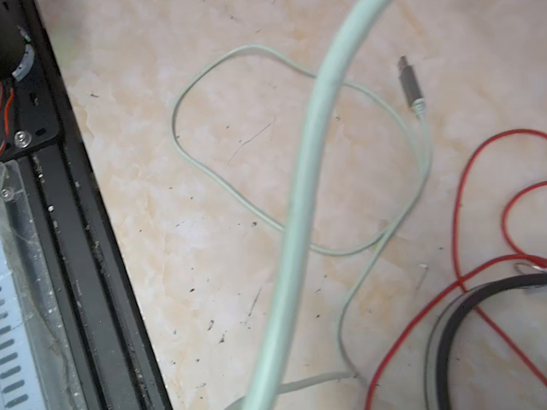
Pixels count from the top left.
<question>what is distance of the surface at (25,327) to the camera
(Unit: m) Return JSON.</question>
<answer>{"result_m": 0.273}</answer>
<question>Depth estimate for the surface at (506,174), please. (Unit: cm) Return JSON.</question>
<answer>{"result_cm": 38.5}</answer>
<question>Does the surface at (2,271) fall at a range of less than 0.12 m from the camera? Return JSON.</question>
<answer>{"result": false}</answer>
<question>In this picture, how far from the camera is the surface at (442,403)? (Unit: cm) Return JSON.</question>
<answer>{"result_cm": 28.4}</answer>
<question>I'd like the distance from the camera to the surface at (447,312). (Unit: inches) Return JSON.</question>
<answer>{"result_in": 13.2}</answer>
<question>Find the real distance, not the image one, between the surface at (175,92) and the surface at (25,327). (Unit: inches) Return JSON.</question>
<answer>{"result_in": 9.6}</answer>
